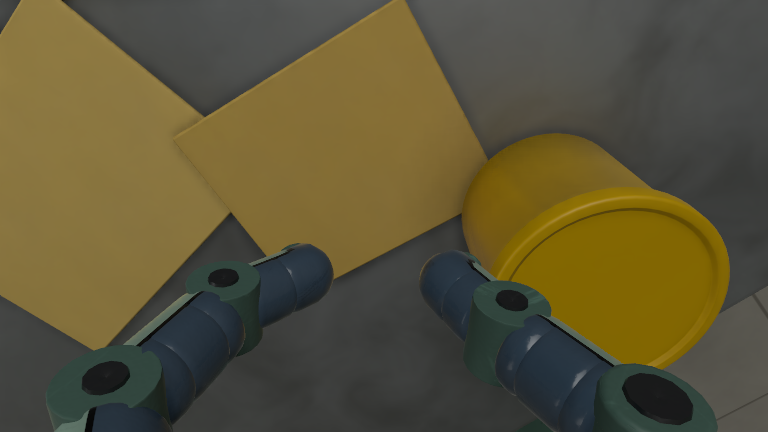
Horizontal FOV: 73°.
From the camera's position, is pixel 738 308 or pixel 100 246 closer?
pixel 100 246

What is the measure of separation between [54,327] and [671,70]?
0.397 m

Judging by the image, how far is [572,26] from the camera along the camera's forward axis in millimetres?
261

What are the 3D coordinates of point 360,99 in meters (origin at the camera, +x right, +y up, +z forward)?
(-0.012, 0.060, 0.271)

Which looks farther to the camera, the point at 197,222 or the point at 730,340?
the point at 730,340

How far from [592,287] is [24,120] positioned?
0.961 feet

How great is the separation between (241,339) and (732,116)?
303 mm

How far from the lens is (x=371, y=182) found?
29.2 centimetres

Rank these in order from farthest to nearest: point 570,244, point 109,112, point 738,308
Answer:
point 738,308
point 109,112
point 570,244

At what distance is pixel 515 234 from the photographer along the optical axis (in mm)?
216

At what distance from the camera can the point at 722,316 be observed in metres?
1.248

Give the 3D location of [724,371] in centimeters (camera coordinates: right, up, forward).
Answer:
(86.2, -39.4, 132.7)

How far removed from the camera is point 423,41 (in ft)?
0.849

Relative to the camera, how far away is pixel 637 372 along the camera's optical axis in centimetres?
6.4

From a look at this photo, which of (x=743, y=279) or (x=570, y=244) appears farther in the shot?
(x=743, y=279)

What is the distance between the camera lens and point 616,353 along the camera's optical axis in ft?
0.789

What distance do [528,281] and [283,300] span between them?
158 mm

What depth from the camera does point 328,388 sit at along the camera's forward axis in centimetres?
36.7

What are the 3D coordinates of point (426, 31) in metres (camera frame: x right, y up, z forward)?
(0.021, 0.092, 0.260)

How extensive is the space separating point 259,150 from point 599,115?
0.183 meters

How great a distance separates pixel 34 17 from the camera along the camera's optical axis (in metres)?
0.252

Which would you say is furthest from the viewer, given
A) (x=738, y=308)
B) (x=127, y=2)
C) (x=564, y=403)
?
(x=738, y=308)

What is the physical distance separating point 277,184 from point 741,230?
0.905 ft
